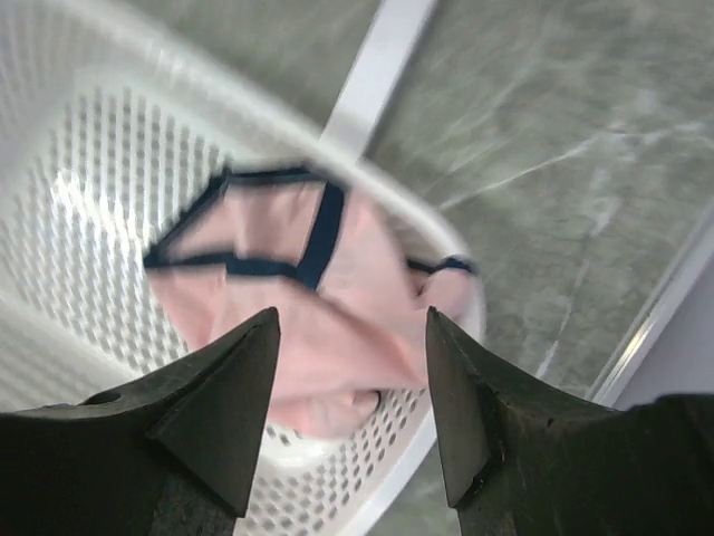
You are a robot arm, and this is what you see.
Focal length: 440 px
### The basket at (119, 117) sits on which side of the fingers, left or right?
left

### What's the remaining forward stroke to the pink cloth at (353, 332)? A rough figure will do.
0.04 meters or so.

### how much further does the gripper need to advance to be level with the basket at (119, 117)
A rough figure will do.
Approximately 0.20 meters.

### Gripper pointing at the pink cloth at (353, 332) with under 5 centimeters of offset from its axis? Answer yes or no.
No.

